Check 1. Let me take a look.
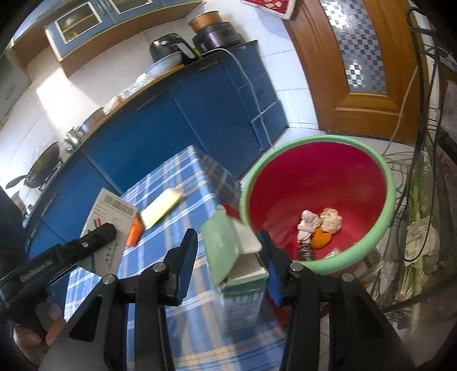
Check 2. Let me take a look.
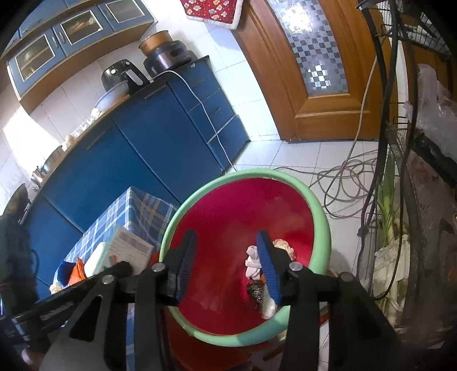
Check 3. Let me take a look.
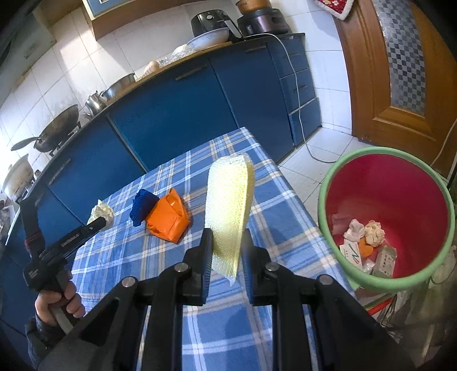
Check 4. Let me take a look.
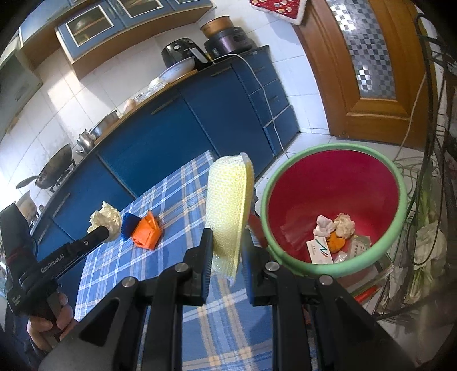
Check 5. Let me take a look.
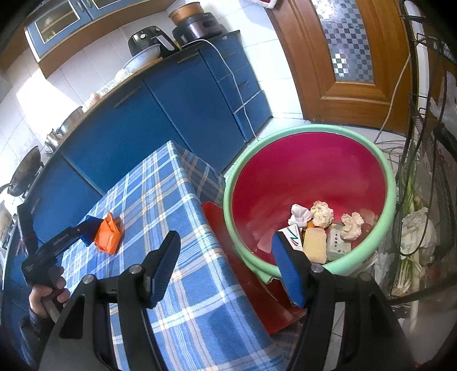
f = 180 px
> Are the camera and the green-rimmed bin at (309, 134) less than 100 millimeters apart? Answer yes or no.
no
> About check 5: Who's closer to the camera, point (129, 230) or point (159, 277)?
point (159, 277)
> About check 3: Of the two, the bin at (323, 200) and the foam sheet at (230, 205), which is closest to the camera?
the foam sheet
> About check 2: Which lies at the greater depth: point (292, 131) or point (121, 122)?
point (292, 131)
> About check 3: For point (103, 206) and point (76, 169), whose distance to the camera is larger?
point (76, 169)
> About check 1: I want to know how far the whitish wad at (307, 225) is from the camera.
407 millimeters
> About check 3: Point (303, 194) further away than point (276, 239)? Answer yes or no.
yes
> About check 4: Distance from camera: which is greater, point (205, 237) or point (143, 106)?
point (143, 106)
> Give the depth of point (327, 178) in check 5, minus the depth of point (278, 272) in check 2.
253 millimeters
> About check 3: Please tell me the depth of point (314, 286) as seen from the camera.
64 millimeters
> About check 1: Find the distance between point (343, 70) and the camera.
657 millimeters
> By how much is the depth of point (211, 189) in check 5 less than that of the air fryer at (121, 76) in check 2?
214 millimeters
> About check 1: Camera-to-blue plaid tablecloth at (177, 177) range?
393 millimeters
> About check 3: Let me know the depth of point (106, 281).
233 millimeters
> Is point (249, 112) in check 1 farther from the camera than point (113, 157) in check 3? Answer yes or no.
yes
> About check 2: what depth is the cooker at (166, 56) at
798 millimeters
